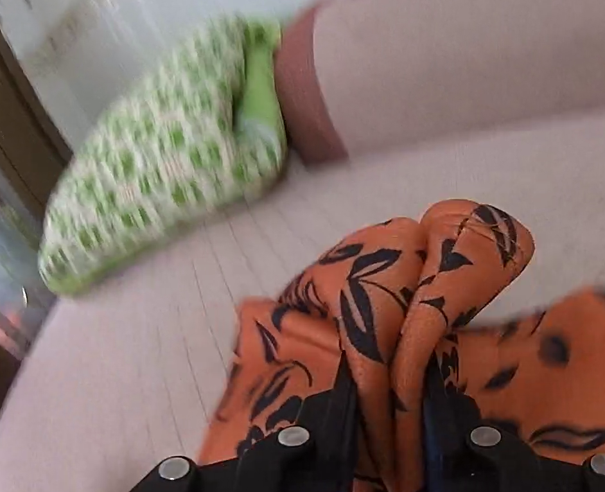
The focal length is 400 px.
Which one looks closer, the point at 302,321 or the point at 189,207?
the point at 302,321

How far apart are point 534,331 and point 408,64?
396 mm

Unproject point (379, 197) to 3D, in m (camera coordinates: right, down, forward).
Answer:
(0.085, -0.054, 0.428)

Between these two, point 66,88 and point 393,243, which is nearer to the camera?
point 393,243

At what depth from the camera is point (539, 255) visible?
26.2 cm

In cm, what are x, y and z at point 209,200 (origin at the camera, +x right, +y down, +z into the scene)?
(-12.8, -6.2, 52.9)

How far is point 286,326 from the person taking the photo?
14.9 centimetres

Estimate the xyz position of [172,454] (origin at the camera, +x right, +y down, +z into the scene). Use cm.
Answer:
(-12.0, 17.4, 29.4)

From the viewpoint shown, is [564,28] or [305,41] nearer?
[564,28]

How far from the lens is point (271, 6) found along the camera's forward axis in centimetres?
73.8

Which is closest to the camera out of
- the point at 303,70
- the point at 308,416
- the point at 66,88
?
the point at 308,416

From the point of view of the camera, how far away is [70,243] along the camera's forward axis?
1.881 feet

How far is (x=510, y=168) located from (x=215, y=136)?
35.9cm

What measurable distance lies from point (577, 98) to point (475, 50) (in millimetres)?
145

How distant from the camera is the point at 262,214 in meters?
0.531

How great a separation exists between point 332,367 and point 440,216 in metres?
0.065

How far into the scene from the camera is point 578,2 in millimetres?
328

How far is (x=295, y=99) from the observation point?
0.557 metres

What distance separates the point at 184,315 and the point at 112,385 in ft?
0.416

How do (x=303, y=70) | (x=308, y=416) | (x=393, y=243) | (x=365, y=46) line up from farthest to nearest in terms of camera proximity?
(x=303, y=70)
(x=365, y=46)
(x=393, y=243)
(x=308, y=416)

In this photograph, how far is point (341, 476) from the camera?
6.9 centimetres

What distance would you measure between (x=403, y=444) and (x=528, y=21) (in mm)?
496

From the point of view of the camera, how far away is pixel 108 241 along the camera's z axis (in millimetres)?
568
